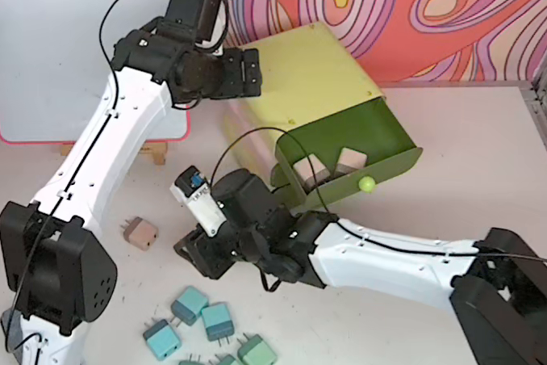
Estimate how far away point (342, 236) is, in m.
0.640
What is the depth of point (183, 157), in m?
1.095
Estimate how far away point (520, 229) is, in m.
1.017
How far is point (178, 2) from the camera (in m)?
0.688
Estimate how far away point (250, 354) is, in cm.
85.9
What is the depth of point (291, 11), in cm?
113.4
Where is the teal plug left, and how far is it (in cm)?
(160, 335), 87.4 cm
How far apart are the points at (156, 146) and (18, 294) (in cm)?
50.8
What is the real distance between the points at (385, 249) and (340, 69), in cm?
42.0
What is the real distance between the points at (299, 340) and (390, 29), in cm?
61.7
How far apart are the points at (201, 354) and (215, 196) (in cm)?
29.5
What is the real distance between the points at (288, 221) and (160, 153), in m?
0.428
